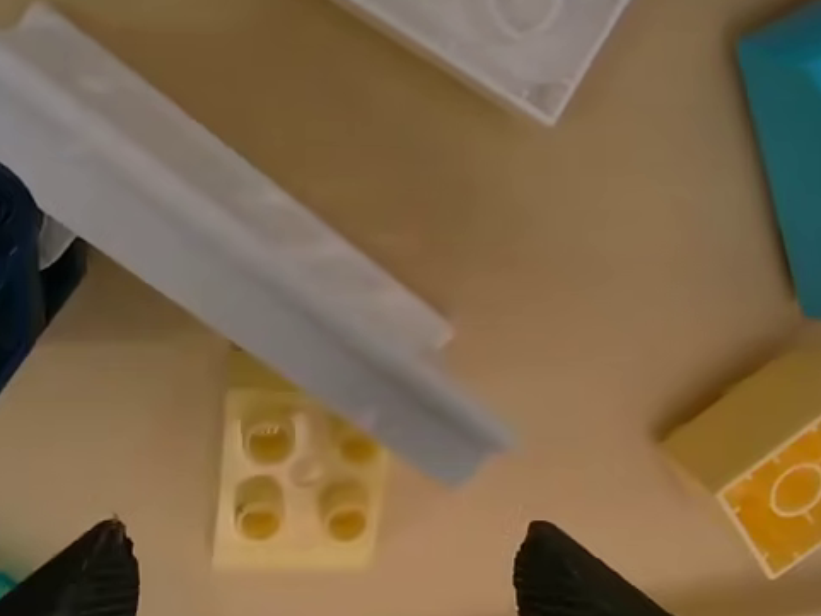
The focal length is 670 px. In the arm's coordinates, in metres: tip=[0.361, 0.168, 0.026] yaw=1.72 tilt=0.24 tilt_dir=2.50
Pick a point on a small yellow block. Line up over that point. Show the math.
Small yellow block: pixel (770, 449)
Going straight down, the gripper lands at: (288, 435)
Gap right in the image ≈ 0.100 m
Gap up in the image ≈ -0.006 m
Image right, in the arm's axes = (cos(yaw), sin(yaw)) = (cos(1.72), sin(1.72)) = (-0.149, 0.989)
Image up, in the arm's axes = (-sin(yaw), cos(yaw)) = (-0.989, -0.149)
Move = gap right × image right + gap up × image up = 0.100 × (-0.149, 0.989) + (-0.006) × (-0.989, -0.149) = (-0.009, 0.100) m
New position = tip + move = (0.361, 0.168) + (-0.009, 0.100) = (0.352, 0.268) m
Length of the move = √((-0.009)² + 0.100²) = 0.100 m
Already lined up (within 0.02 m)? 0.100 ≥ 0.02, so no
